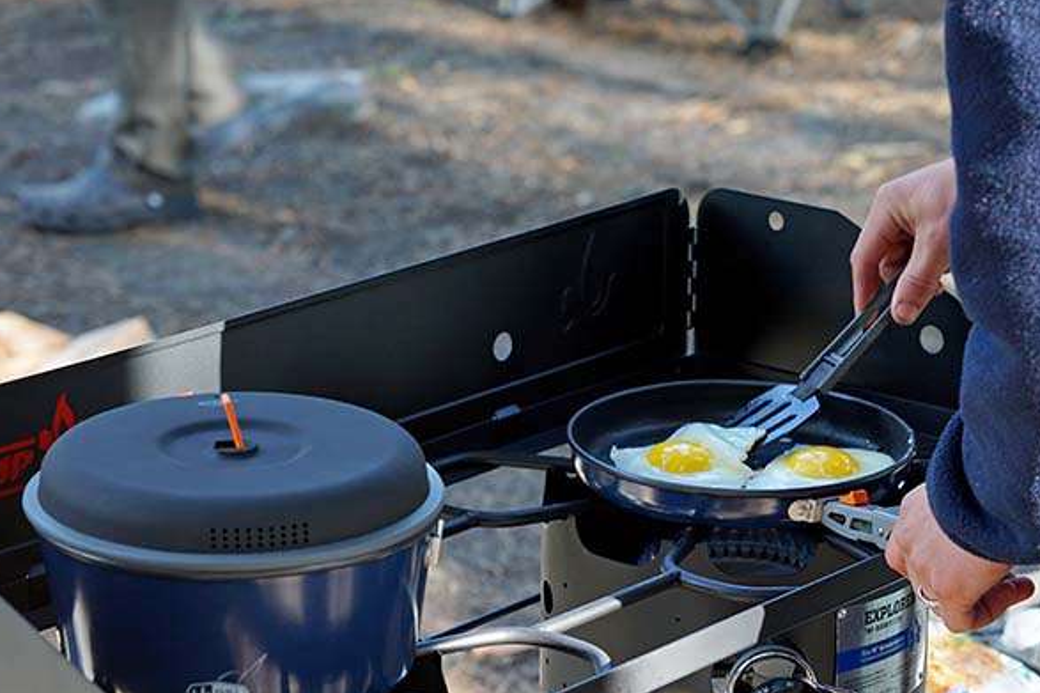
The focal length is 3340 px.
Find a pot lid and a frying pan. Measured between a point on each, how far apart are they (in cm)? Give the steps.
Pot lid: at (227, 481), depth: about 195.6 cm
Frying pan: at (713, 412), depth: about 245.7 cm
Gap in the image plane: about 31.4 cm
Depth gap = 245.7 - 195.6 = 50.1 cm
Total distance = sqrt(gap in the image plane^2 + depth gap^2) = sqrt(31.4^2 + 50.1^2) = 59.1 cm
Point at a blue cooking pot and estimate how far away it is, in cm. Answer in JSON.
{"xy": [238, 555], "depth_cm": 191.3}
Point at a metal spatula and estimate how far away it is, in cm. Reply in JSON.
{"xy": [810, 383], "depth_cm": 234.9}
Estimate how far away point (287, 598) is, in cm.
191.7
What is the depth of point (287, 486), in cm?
194.8
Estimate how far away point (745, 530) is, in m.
2.264
